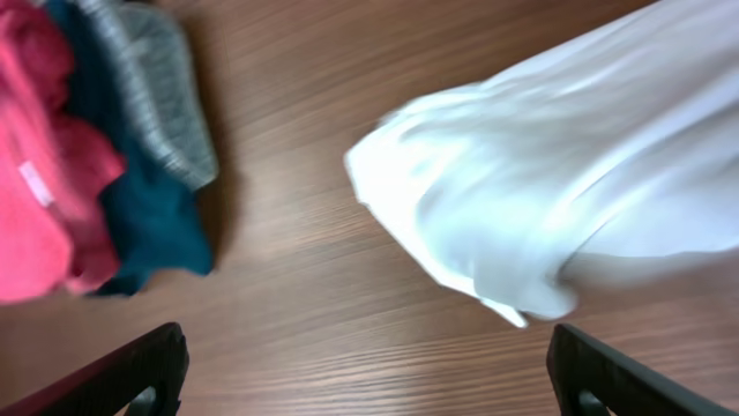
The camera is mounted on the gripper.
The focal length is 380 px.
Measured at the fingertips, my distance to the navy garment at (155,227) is 315 mm.
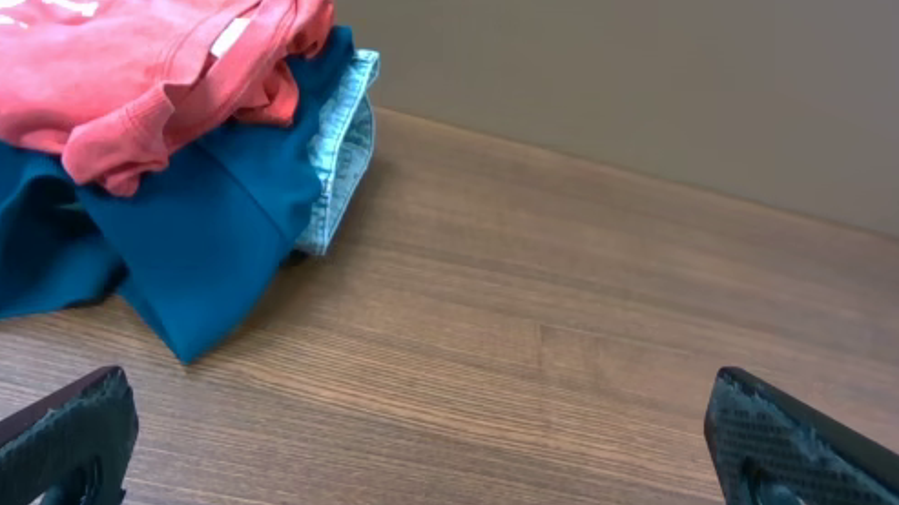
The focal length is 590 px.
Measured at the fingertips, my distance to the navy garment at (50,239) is 272 mm.
